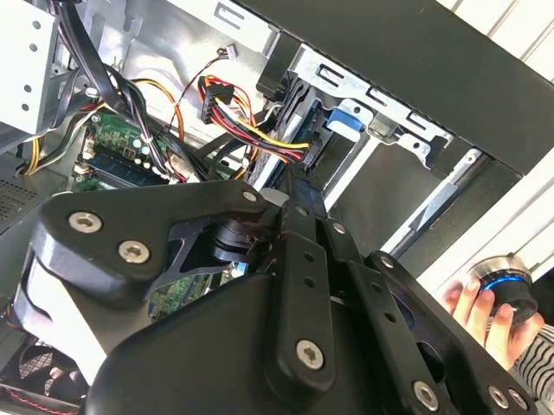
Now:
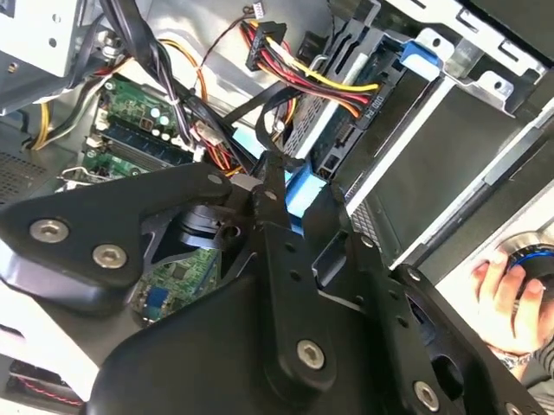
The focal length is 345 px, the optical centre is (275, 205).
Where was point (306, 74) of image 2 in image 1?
[250, 131]
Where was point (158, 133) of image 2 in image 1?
[140, 162]
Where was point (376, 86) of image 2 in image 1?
[307, 145]
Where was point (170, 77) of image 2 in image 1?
[143, 117]
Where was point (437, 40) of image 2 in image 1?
[357, 108]
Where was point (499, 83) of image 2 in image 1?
[417, 143]
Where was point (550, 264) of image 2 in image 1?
[520, 289]
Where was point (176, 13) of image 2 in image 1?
[156, 54]
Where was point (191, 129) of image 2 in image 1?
[166, 162]
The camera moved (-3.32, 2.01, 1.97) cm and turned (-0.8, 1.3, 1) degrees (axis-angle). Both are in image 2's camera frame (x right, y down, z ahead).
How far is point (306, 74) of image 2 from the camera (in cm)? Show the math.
In image 1: (250, 131)
Lens distortion: small
Corrected for the turn = (250, 131) rotated by (0.8, -1.3, -1) degrees = (241, 126)
Parallax in x = 241 - 306 = -65 px
Pixels from centre = 241 - 275 = -34 px
Depth = (focal length * move right - pixels from centre * move ahead) / parallax = (345 * (-3.32) - (-34) * 1.97) / (-65) = (-1145.4 - (-66.98)) / (-65) = -1078.42 / (-65) = 16.6 cm
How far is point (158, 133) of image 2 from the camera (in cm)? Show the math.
In image 1: (140, 162)
Lens distortion: small
Corrected for the turn = (140, 162) rotated by (0.8, -1.3, -1) degrees = (130, 159)
Parallax in x = 130 - 158 = -28 px
Pixels from centre = 130 - 275 = -145 px
Depth = (focal length * move right - pixels from centre * move ahead) / parallax = (345 * (-3.32) - (-145) * 1.97) / (-28) = (-1145.4 - (-285.65)) / (-28) = -859.75 / (-28) = 30.7 cm
